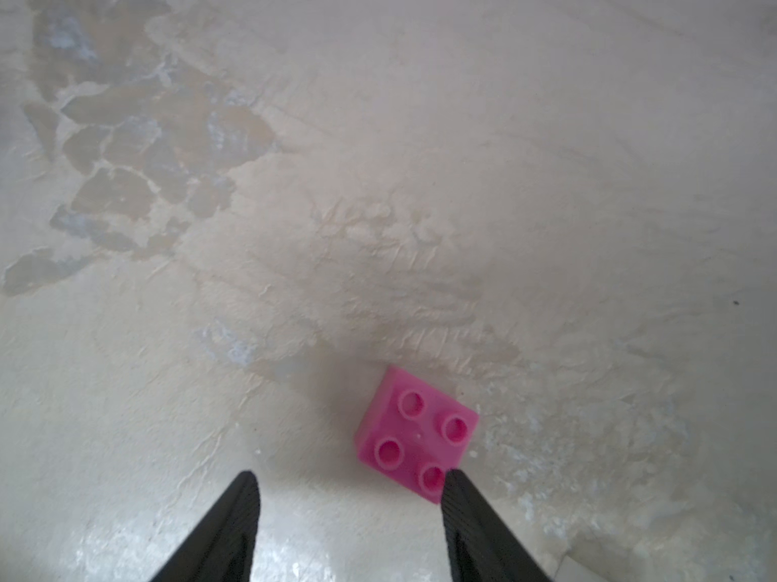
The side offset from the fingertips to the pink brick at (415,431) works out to 0.8 inches to the right.
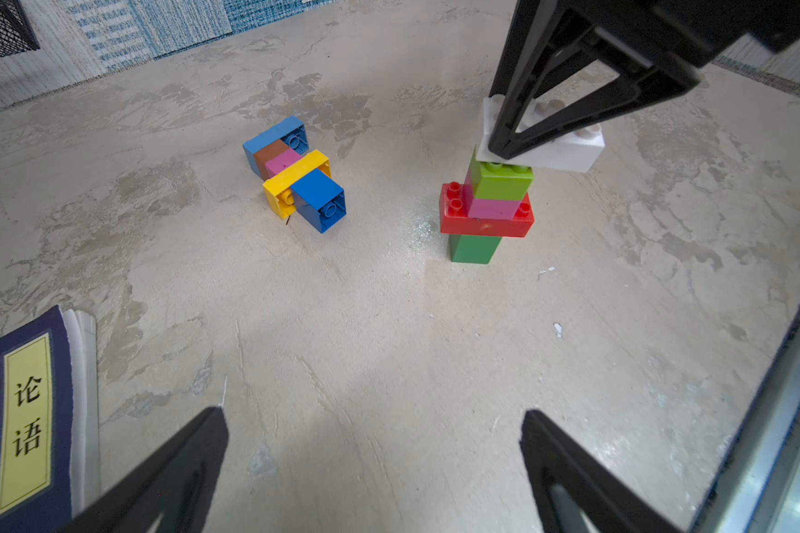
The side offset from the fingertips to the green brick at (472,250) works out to 3.0 inches to the right.
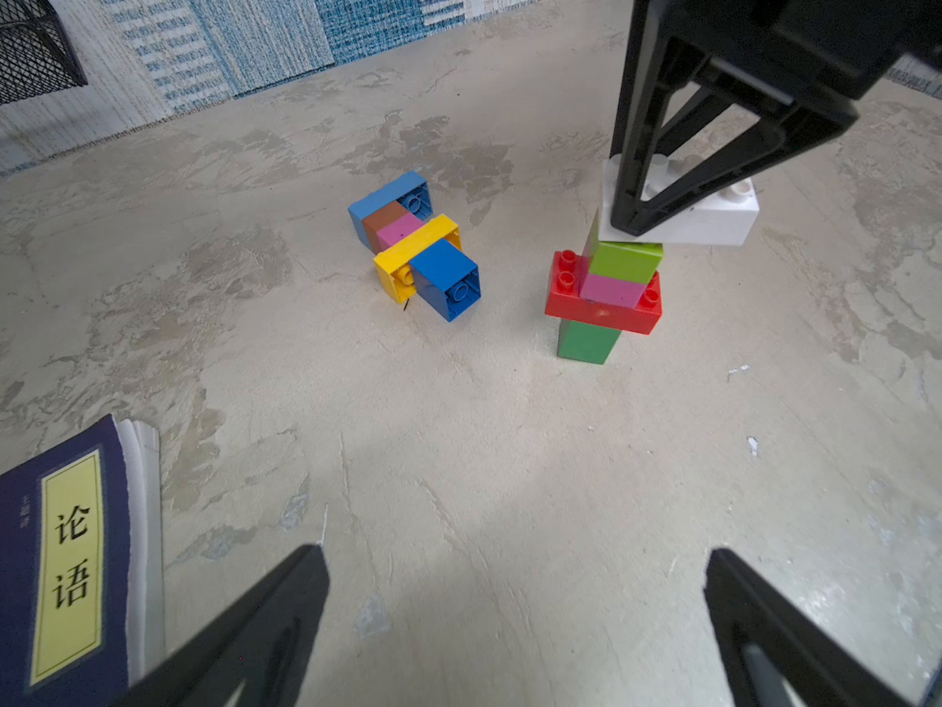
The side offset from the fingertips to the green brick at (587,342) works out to 1.6 inches to the right.
